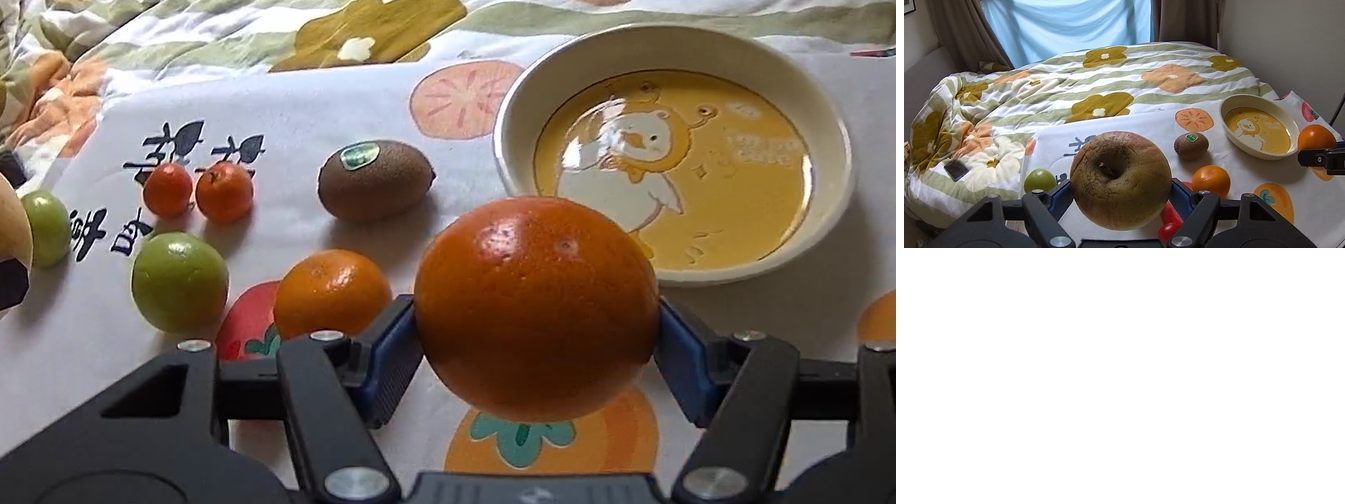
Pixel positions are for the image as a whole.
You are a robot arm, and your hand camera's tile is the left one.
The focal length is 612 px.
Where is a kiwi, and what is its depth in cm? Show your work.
Location: (376, 193)
Opposite edges: (318, 196), (431, 165)
Size in the image = √((431 − 318)² + (196 − 165)²) = 117 px
Actual size ≈ 6.7 cm
Depth = focal length × actual size / size in the image = 612 × 6.7 / 117 = 35.0 cm
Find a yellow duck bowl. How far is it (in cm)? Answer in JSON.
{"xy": [690, 38], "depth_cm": 39.1}
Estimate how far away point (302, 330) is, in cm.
25.4
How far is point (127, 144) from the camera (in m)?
0.42
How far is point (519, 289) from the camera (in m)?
0.12
